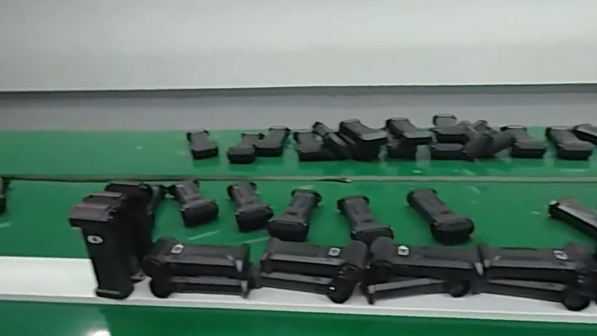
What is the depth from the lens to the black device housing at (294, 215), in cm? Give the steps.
Edges: (302, 189), (283, 240)
Actual size across the line of sight ≈ 11.0 cm
Apparent size = √((302 − 283)² + (240 − 189)²) = 54 px
Focal length ≈ 470 px
Distance = focal length × actual size / apparent size = 470 × 11.0 / 54 = 95.7 cm
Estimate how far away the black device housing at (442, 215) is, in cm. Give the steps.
Edges: (408, 193), (467, 241)
Actual size across the line of sight ≈ 14.8 cm
Apparent size = √((467 − 408)² + (241 − 193)²) = 76 px
Distance = focal length × actual size / apparent size = 470 × 14.8 / 76 = 91.5 cm
